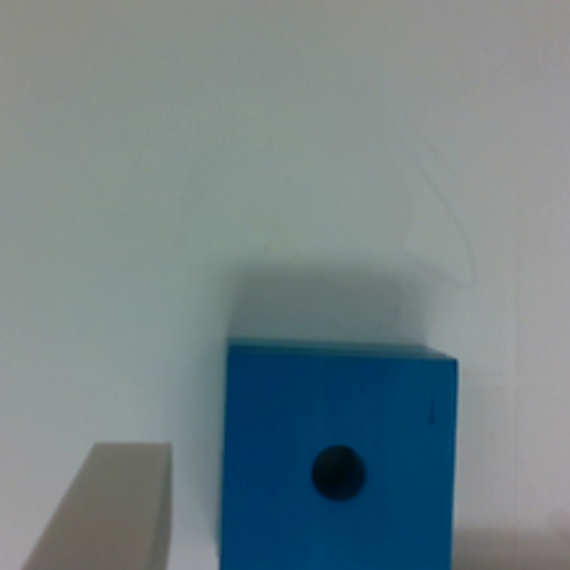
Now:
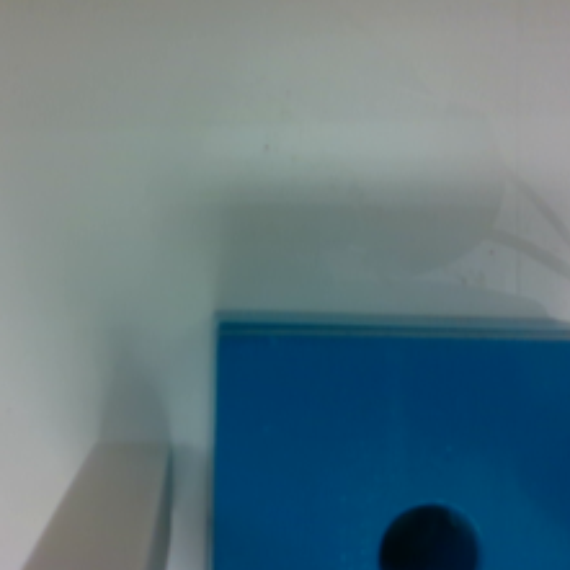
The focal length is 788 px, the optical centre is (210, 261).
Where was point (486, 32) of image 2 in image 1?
[385, 185]
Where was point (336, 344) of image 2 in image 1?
[294, 360]
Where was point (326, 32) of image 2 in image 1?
[295, 185]
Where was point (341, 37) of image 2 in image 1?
[304, 188]
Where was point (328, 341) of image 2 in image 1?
[290, 359]
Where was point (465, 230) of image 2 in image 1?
[374, 296]
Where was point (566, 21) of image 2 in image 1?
[431, 180]
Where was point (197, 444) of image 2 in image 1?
[220, 416]
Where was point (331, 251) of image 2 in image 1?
[297, 307]
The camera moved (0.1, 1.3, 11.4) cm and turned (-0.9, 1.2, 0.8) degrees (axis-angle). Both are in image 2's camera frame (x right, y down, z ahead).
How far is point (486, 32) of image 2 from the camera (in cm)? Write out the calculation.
In image 1: (385, 185)
Lens distortion: small
Corrected for the turn = (385, 185) rotated by (0.9, -1.2, -0.8) degrees = (367, 171)
Disparity in y = 171 - 32 = 139 px
Pixels from centre = 171 - 261 = -90 px
Depth = (focal length * move down - pixels from centre * move ahead) / disparity = (788 * 1.3 - (-90) * 11.4) / 139 = (1024.4 - (-1026)) / 139 = 2050.4 / 139 = 14.8 cm
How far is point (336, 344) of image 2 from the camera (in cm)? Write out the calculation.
In image 1: (294, 360)
Lens distortion: small
Corrected for the turn = (294, 360) rotated by (0.9, -1.2, -0.8) degrees = (278, 346)
Disparity in x = 278 - 336 = -58 px
Pixels from centre = 278 - 210 = 68 px
Depth = (focal length * move right - pixels from centre * move ahead) / disparity = (788 * 0.1 - 68 * 11.4) / (-58) = (78.8 - 775.2) / (-58) = -696.4 / (-58) = 12.0 cm
